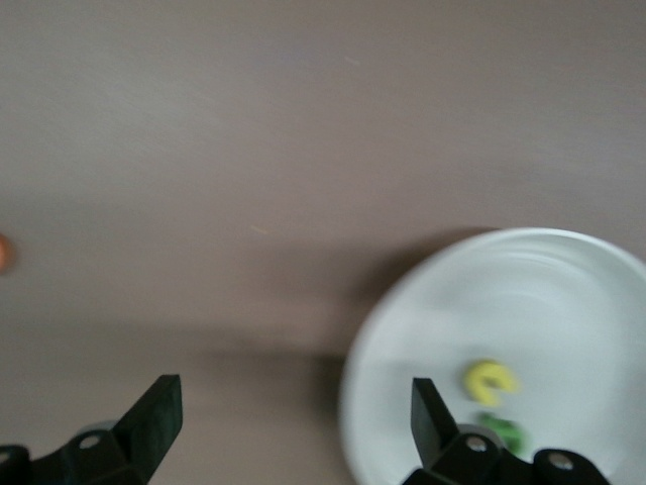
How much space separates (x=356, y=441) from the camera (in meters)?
0.218

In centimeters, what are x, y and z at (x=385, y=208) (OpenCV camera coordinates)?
(3.4, -2.0, 22.2)

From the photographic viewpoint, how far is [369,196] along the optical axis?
0.723 ft

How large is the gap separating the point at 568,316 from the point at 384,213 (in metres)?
0.127

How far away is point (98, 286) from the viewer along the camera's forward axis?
0.719 feet

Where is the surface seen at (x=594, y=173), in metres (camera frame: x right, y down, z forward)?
(0.157, -0.041, 0.226)

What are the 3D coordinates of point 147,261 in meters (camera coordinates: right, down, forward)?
(-0.100, 0.010, 0.219)

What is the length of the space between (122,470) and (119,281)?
0.151 meters

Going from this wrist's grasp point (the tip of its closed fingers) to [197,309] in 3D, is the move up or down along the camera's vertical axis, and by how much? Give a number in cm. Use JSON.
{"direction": "up", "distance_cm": 2.2}

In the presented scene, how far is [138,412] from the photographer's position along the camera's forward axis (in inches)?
4.74

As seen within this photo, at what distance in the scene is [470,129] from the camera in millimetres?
219

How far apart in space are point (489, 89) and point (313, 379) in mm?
195

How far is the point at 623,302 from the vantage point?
0.223 meters

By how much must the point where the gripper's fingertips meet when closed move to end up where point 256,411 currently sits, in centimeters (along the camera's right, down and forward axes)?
(-3.0, 4.1, 7.0)

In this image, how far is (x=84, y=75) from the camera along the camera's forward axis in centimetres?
20.4

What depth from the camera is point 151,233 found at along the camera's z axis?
0.712ft

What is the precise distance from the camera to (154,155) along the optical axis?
211 millimetres

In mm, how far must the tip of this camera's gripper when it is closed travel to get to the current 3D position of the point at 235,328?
76

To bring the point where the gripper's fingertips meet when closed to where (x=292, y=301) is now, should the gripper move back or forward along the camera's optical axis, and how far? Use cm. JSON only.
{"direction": "forward", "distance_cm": 6.2}

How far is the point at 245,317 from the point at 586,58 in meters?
0.243

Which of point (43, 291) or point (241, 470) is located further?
point (241, 470)

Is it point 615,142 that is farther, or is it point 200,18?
point 615,142

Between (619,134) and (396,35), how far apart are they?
5.58 inches

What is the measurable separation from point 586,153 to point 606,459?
187 mm
